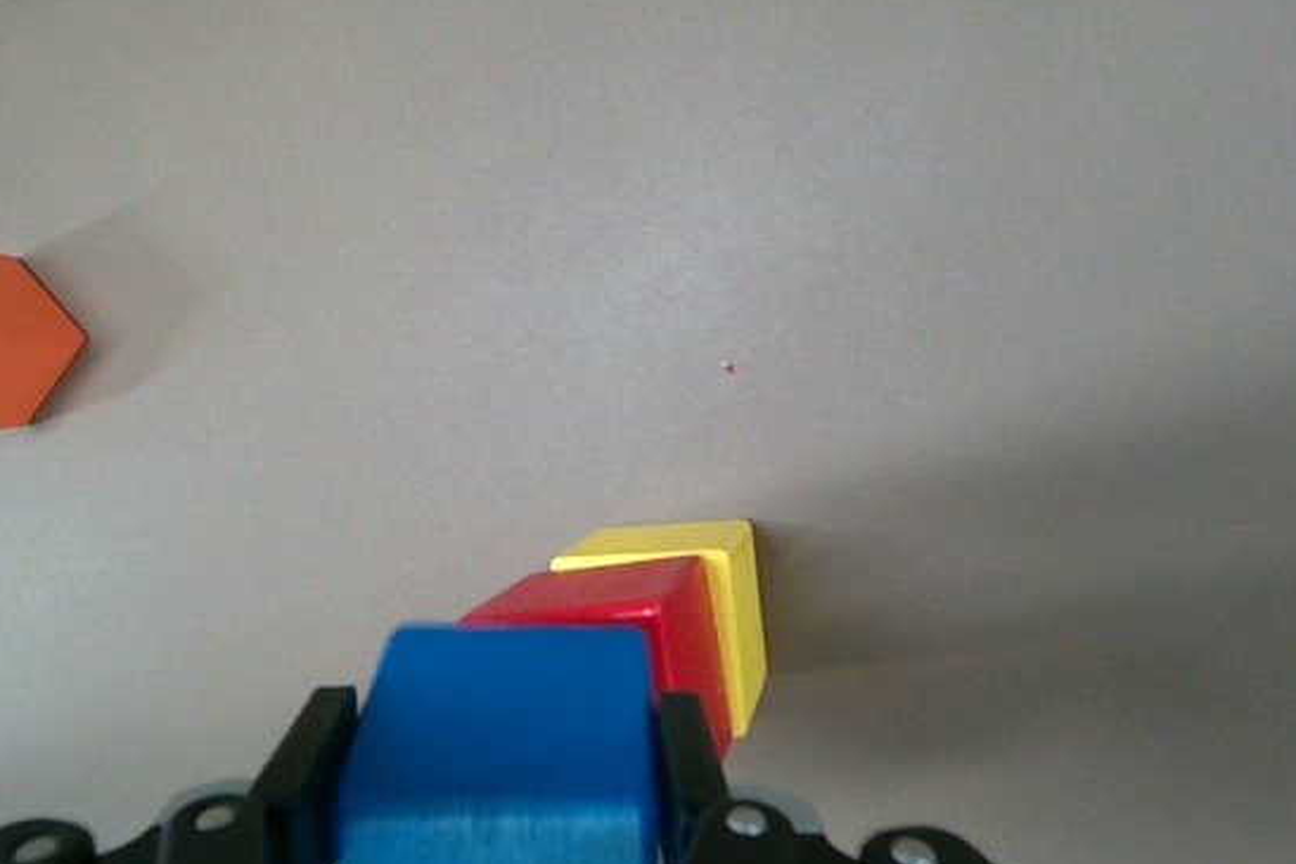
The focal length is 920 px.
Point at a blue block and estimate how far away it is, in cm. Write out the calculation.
Location: (496, 808)
Endpoints: (337, 798), (655, 798)
Span in pixels = 655 - 337 = 318 px
Actual span ≈ 4.3 cm
Distance from the camera = focal length · actual span / span in pixels = 920 · 4.3 / 318 = 12.4 cm
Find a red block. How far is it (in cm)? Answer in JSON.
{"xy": [657, 595], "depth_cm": 18.8}
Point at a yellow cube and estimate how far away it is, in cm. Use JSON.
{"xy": [726, 545], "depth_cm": 24.7}
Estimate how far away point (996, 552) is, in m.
0.26
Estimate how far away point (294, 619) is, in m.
0.33
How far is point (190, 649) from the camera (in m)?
0.35
